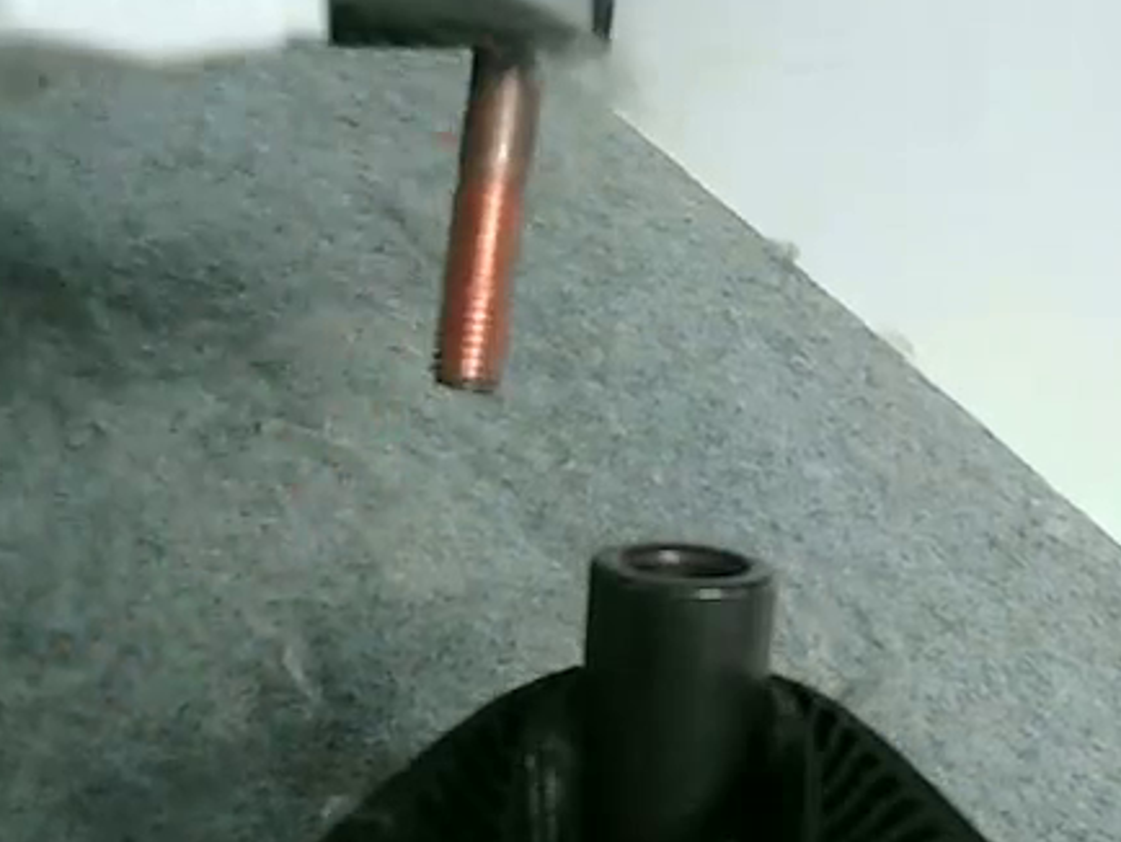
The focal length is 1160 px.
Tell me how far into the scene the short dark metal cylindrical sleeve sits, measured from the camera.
120 mm
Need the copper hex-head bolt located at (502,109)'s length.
42 mm
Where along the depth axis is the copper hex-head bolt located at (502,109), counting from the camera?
148 mm
